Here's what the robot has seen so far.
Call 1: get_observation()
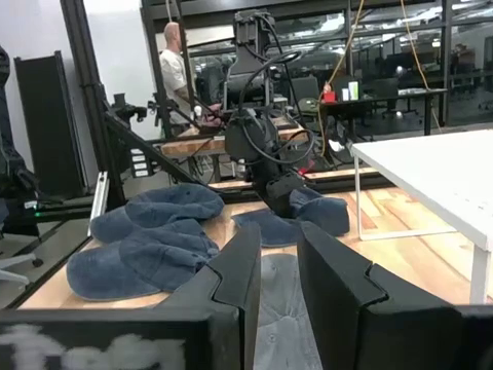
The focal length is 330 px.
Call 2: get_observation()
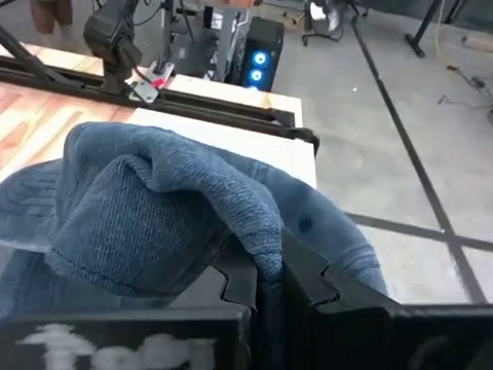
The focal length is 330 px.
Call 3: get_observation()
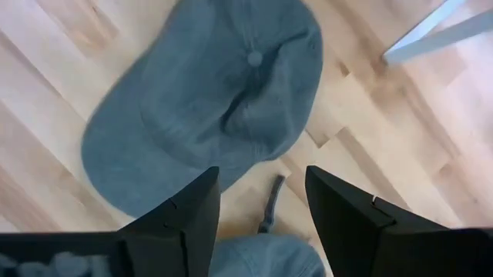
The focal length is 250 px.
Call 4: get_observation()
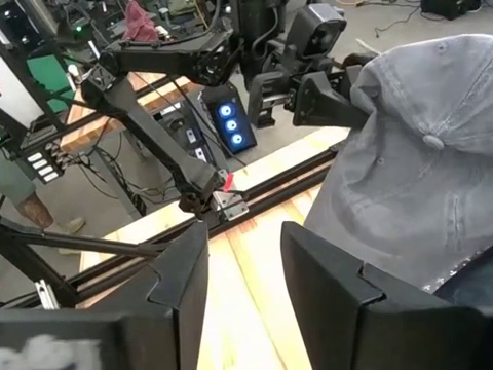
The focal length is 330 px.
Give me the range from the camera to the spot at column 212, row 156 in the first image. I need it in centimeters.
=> 195
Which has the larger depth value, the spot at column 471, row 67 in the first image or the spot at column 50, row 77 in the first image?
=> spot at column 471, row 67 in the first image
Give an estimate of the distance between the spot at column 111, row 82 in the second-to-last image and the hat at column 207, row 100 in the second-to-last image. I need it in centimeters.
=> 11
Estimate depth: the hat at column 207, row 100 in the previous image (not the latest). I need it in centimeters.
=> 25
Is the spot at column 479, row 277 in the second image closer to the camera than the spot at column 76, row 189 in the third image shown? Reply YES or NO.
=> NO
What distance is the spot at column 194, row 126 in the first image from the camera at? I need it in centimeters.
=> 209
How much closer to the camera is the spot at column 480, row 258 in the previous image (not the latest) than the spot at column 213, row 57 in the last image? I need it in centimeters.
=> 40
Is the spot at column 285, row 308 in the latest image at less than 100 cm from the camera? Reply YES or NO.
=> YES
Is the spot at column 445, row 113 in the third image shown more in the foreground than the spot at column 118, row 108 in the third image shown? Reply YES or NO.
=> NO
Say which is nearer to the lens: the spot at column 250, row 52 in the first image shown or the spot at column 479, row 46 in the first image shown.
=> spot at column 250, row 52 in the first image shown
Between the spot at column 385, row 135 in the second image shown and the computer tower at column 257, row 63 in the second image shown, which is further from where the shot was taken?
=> spot at column 385, row 135 in the second image shown
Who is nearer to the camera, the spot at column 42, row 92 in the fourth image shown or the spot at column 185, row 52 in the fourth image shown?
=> spot at column 185, row 52 in the fourth image shown
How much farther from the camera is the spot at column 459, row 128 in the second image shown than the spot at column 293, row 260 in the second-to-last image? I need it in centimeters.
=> 260
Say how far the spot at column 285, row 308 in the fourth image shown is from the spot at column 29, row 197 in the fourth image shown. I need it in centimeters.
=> 210
